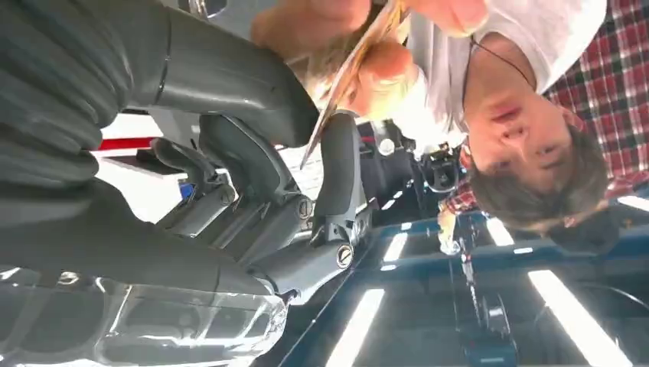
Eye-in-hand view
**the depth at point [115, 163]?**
approximately 45.6 inches

